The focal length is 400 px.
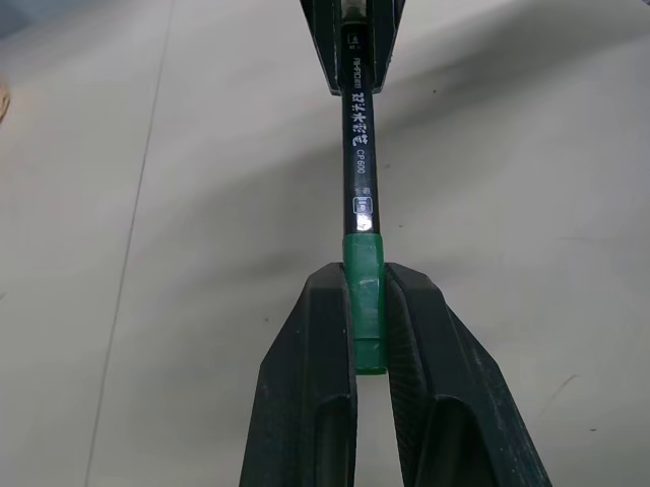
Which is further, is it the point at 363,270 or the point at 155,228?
the point at 155,228

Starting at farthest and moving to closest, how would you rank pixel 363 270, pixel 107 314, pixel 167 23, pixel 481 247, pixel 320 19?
pixel 167 23 > pixel 107 314 > pixel 481 247 > pixel 320 19 > pixel 363 270

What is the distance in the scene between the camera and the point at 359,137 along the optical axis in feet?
0.375

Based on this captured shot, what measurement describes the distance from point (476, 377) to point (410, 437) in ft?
0.050

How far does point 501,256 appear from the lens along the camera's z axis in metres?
0.198

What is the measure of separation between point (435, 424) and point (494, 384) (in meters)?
0.011

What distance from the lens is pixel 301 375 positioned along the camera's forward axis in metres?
0.063

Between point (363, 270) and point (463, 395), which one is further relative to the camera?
point (363, 270)

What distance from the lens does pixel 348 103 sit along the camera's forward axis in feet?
0.390

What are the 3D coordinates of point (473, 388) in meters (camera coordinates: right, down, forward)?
(0.023, 0.022, 0.061)

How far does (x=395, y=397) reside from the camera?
0.257 ft

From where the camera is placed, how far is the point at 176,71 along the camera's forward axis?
0.413 meters

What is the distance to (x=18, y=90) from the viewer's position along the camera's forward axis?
53.1 cm

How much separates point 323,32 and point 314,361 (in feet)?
0.338

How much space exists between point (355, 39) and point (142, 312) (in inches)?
8.37

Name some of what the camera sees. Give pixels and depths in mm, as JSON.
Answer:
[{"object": "small green cap", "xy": [364, 293], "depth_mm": 92}]

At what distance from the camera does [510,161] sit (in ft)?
0.738

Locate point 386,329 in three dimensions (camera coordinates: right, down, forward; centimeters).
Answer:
(1.4, 1.8, 8.9)
